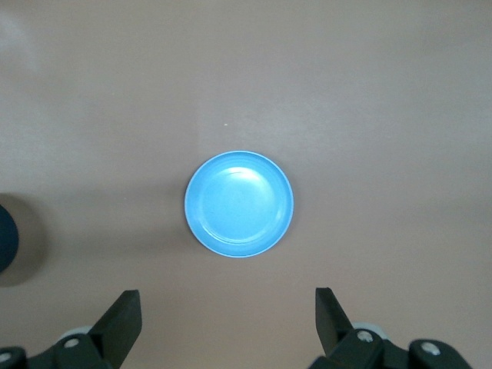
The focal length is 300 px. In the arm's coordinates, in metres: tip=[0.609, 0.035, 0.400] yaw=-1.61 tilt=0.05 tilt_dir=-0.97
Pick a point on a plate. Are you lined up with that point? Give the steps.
Plate: pixel (238, 197)
Spot straight below the gripper: (231, 200)
Gap right in the image ≈ 0.014 m
Gap up in the image ≈ 0.004 m
Image right, in the arm's axes = (cos(yaw), sin(yaw)) = (cos(-1.61), sin(-1.61)) = (-0.039, -0.999)
Image up, in the arm's axes = (-sin(yaw), cos(yaw)) = (0.999, -0.039)
Move = gap right × image right + gap up × image up = 0.014 × (-0.039, -0.999) + 0.004 × (0.999, -0.039) = (0.003, -0.014) m
New position = tip + move = (0.609, 0.035) + (0.003, -0.014) = (0.612, 0.021) m
Length of the move = √(0.003² + (-0.014)²) = 0.014 m
Lined up (within 0.02 m)? 0.014 < 0.02, so yes
